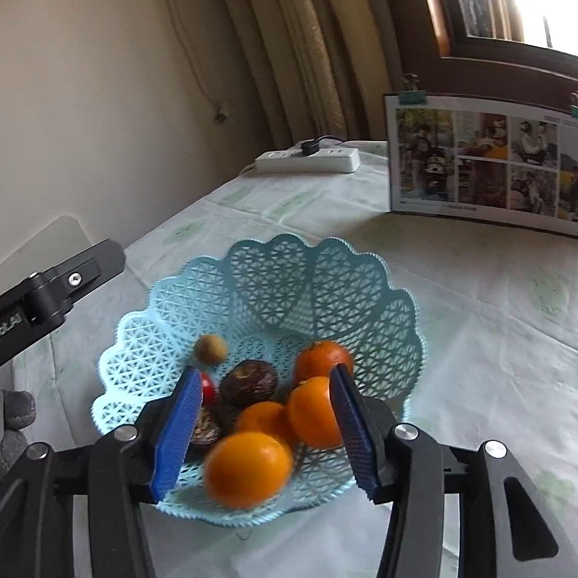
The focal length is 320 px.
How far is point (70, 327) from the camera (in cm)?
35.8
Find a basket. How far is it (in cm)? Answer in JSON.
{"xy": [281, 294], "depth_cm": 26.6}
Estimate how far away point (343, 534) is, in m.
0.132
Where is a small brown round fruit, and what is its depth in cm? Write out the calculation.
Position in the image: (210, 350)
Opposite edges: (210, 334), (210, 365)
Size in pixels = 365 - 334 = 31 px
Real size ≈ 2.5 cm
Depth = focal length · real size / size in pixels = 320 · 2.5 / 31 = 25.8 cm
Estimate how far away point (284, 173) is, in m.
0.527
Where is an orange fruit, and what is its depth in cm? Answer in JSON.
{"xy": [247, 467], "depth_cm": 12.8}
